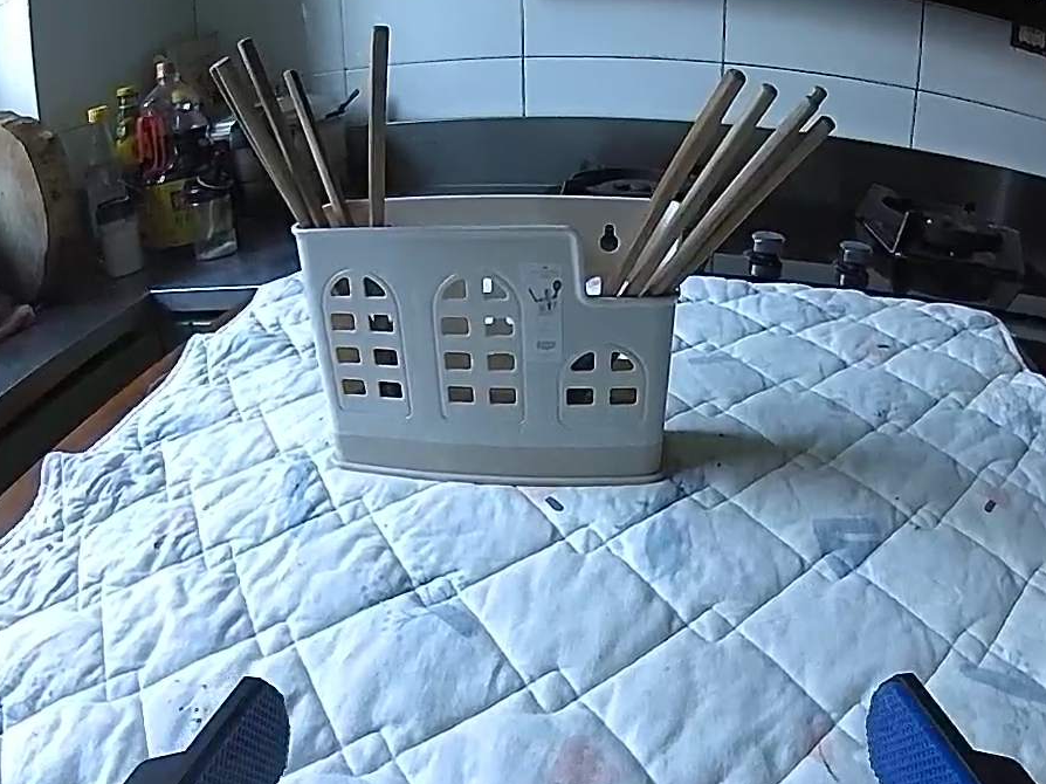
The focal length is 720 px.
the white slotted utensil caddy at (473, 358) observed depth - 354 mm.
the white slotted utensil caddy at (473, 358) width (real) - 185 mm.
